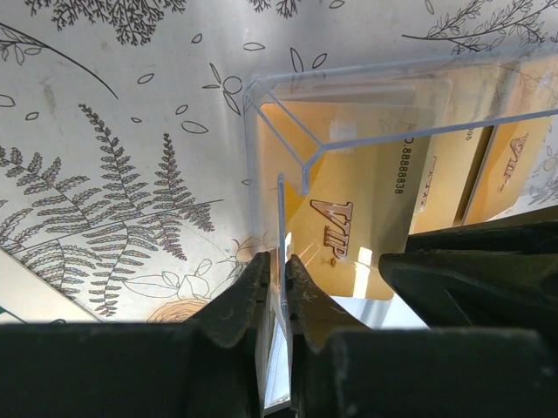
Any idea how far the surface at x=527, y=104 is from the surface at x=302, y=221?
It's about 12.6 centimeters.
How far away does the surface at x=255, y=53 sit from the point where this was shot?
Depth: 13.1 centimeters.
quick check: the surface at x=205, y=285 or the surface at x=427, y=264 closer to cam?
The surface at x=427, y=264 sits closer.
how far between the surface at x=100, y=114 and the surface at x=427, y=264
Roughly 11.7 centimeters in a straight line.
